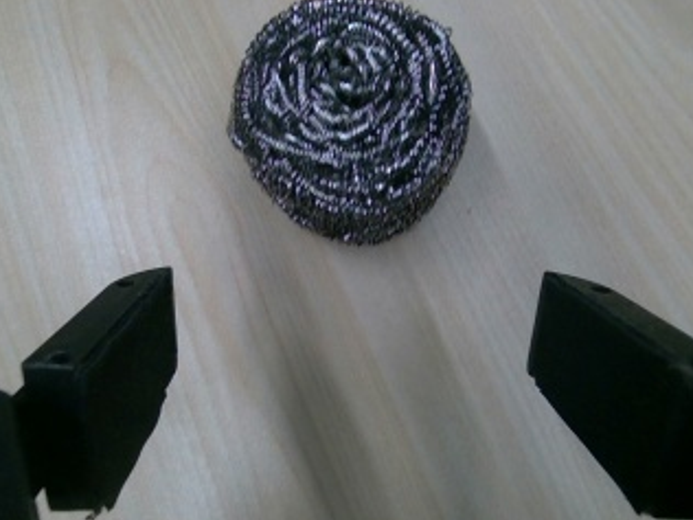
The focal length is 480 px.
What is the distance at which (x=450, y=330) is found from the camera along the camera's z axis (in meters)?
0.139

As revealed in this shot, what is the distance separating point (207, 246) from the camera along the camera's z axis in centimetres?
13.9

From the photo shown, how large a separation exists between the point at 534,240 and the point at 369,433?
0.239 feet

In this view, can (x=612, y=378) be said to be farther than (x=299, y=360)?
No

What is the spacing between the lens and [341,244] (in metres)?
0.141

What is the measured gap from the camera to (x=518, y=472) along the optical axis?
134 mm

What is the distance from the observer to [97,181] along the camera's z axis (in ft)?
0.462

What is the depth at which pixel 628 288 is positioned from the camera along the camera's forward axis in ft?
0.467

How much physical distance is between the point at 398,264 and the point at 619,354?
0.071 m

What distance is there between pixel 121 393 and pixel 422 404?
0.088 meters

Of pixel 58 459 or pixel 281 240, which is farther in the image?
pixel 281 240

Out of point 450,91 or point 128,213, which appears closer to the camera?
point 450,91

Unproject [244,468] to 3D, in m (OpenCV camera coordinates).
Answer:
(-0.029, 0.059, 0.131)

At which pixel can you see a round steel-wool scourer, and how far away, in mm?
[351,110], 105 mm

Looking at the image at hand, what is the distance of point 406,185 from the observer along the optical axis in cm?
10.5

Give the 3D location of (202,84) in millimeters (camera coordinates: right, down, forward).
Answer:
(-45, -55, 146)

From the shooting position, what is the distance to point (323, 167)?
0.103 meters

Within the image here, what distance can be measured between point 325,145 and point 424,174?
23 millimetres
